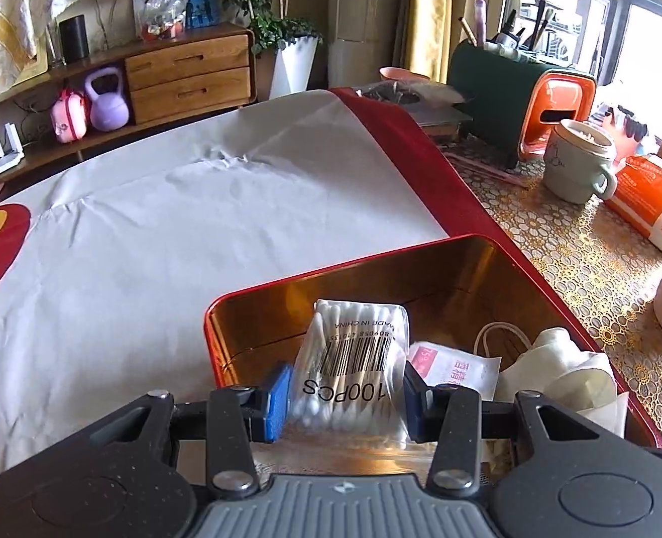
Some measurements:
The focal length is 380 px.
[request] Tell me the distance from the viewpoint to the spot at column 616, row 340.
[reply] Roughly 23.6 cm.
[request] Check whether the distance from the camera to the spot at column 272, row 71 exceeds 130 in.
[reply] No.
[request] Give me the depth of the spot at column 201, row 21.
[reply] It's roughly 133.3 cm from the lens.
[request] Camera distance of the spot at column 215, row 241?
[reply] I'd estimate 30.3 cm.
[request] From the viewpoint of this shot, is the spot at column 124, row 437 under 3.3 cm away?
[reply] No.
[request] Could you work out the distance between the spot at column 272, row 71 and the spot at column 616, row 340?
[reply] The distance is about 152.6 cm.
